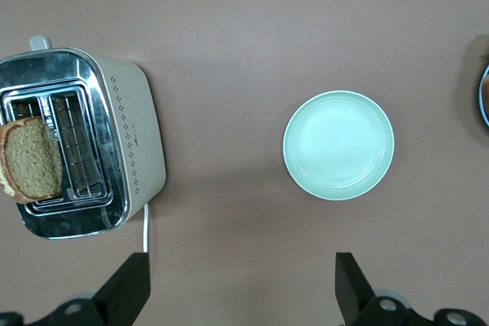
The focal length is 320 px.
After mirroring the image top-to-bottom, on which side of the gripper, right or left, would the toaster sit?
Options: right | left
left

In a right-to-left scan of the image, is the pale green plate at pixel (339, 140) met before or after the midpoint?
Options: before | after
before

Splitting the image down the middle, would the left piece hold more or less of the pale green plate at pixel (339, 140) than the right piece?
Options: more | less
less

